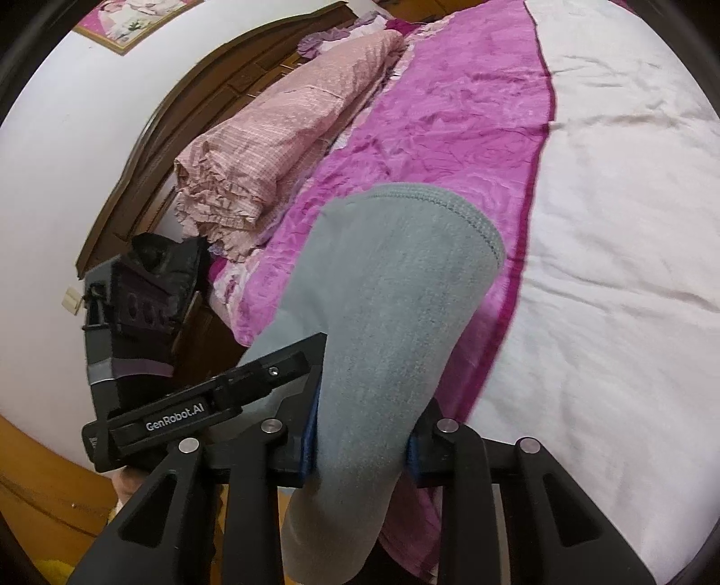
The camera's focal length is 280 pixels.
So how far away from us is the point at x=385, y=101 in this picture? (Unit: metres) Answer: 0.487 metres
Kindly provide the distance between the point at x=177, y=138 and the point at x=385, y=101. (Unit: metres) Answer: 0.862 metres
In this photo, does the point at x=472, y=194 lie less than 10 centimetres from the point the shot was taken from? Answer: nope
